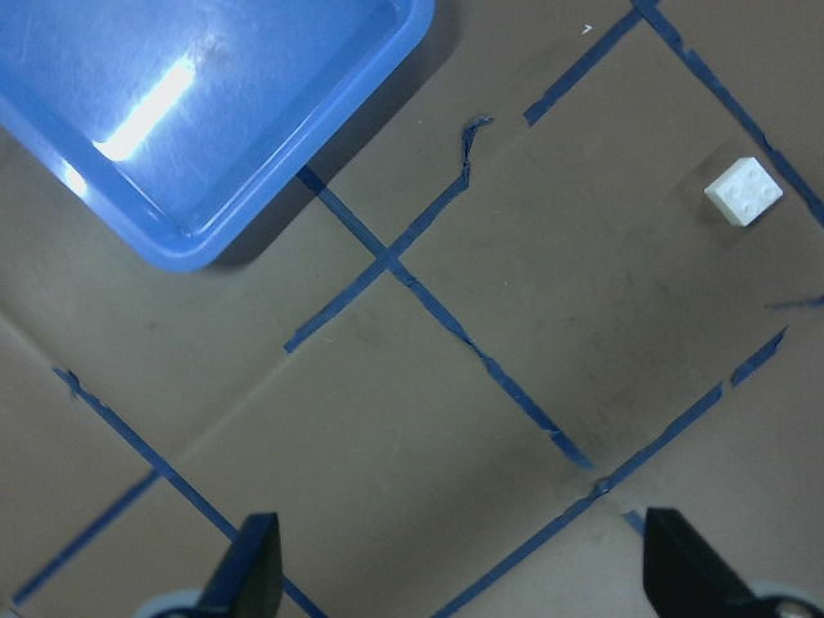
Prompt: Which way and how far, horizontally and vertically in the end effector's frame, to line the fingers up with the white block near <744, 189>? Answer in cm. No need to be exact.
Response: Right: 20 centimetres, up: 11 centimetres.

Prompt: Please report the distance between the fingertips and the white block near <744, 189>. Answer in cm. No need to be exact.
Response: 33 centimetres.

